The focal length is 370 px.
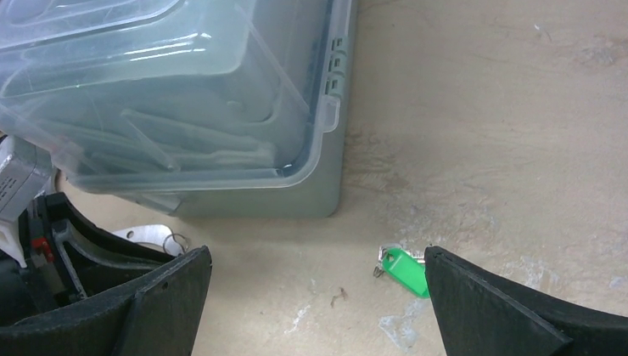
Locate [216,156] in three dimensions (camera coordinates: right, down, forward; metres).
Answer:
(-0.064, -0.014, 0.244)

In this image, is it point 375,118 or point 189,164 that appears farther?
point 375,118

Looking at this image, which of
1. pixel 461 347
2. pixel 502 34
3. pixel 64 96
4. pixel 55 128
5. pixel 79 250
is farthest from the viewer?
pixel 502 34

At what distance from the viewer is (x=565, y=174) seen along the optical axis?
0.951 feet

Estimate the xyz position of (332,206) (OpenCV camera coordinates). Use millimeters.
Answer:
(16, 25, 319)

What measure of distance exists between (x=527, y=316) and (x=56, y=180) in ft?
1.862

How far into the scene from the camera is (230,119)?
0.723 feet

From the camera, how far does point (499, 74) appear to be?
34.9 centimetres

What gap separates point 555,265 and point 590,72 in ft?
0.597

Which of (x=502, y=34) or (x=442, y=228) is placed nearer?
(x=442, y=228)

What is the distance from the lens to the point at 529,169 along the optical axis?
0.300m

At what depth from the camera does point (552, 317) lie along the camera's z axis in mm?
68

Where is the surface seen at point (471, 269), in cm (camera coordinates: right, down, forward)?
(4.6, 2.7, 10.5)

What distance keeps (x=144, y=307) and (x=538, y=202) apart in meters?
0.295

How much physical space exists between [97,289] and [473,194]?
31.0 cm

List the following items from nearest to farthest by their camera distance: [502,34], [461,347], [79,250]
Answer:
[461,347], [79,250], [502,34]

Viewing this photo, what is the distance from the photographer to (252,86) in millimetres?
193

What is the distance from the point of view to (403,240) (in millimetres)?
308

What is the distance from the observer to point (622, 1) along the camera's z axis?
34.2 cm

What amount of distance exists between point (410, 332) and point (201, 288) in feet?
0.648

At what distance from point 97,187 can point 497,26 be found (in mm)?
403

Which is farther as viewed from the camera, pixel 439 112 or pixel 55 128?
pixel 439 112

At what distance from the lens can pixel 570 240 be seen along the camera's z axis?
0.880ft
